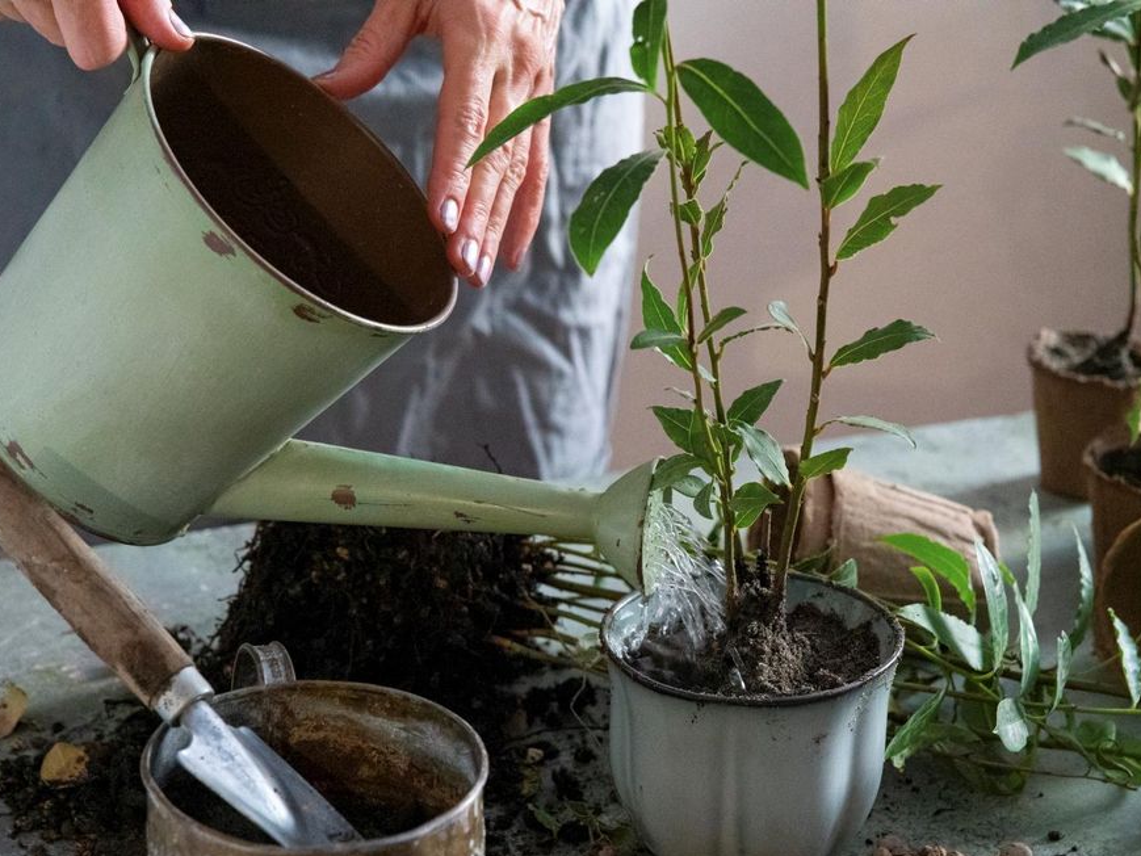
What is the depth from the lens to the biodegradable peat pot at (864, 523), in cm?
111.6
